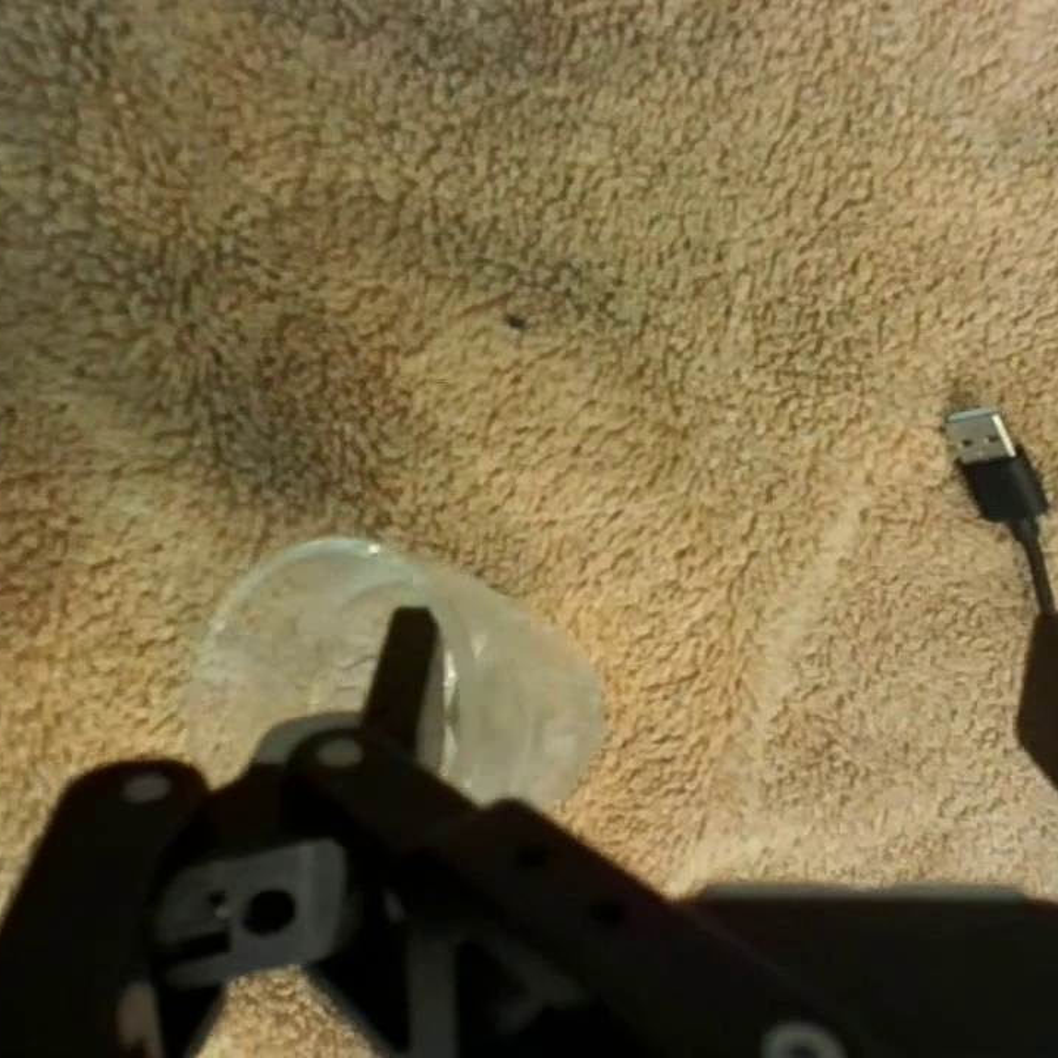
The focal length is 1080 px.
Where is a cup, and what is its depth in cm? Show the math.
Pixel: (535, 713)
Edges: (202, 642), (600, 692)
Size in pixels = sqrt((600 - 202)^2 + (692 - 642)^2) = 401 px
Physical size: about 8.0 cm
Distance from the camera = focal length * physical size / size in pixels = 1080 * 8.0 / 401 = 21.5 cm
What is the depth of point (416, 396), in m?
0.193
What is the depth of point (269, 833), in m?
0.111
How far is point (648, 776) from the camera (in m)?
0.229
